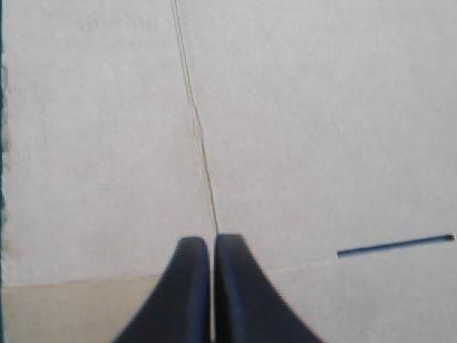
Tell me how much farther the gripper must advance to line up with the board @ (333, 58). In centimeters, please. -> That'd be 21.2cm.
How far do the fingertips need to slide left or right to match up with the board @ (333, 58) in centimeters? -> Should be 7.4cm right.
